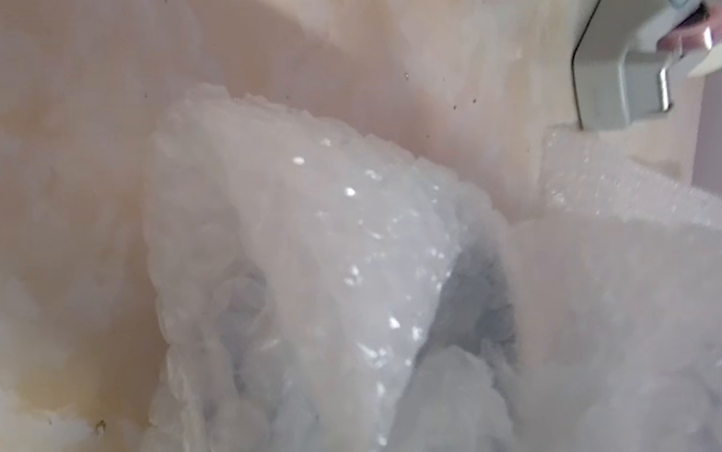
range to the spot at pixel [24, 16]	11.5 cm.
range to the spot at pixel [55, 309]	13.0 cm.
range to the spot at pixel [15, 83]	11.5 cm.
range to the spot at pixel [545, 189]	38.1 cm.
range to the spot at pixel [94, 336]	14.0 cm.
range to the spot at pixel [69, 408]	13.6 cm.
